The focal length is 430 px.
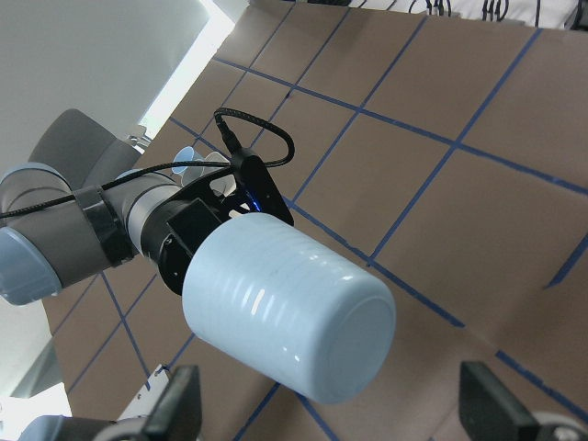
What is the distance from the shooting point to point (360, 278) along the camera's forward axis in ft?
0.586

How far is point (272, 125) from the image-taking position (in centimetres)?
34.6

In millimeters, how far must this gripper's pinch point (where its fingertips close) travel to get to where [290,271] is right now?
45

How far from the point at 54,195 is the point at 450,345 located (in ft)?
1.709

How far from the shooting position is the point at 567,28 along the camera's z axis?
0.732 m

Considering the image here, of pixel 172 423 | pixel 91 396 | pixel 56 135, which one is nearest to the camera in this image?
pixel 172 423

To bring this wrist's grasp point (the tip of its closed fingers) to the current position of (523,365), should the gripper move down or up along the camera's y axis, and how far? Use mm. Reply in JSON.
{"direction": "down", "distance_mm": 119}

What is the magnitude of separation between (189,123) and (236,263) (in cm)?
117.5

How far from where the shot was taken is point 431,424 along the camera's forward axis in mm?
555

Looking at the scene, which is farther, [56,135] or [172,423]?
[56,135]

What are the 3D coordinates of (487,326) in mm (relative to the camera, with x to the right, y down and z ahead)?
(253, 140, 563)

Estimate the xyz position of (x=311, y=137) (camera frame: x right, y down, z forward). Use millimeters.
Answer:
(35, -181, 931)

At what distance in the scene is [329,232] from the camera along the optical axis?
0.791 m

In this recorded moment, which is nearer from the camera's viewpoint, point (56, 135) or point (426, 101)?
point (426, 101)

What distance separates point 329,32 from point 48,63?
1.594 meters

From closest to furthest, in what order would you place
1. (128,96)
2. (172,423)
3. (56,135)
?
(172,423) → (56,135) → (128,96)

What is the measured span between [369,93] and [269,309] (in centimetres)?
78.2

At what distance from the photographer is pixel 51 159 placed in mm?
1917

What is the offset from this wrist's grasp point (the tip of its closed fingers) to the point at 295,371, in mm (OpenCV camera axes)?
(-12, 3, 13)

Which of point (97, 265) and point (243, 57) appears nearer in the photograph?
point (97, 265)

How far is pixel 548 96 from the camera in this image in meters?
0.646

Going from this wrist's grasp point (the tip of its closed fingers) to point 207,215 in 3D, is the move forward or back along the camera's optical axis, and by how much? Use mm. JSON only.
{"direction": "forward", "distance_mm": 113}

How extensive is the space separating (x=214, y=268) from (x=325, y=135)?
2.427ft

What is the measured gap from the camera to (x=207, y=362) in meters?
0.836

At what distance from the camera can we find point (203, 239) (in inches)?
10.52

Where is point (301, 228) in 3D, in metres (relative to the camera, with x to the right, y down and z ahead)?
(0.012, 0.015, 0.836)

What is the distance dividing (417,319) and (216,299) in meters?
0.488
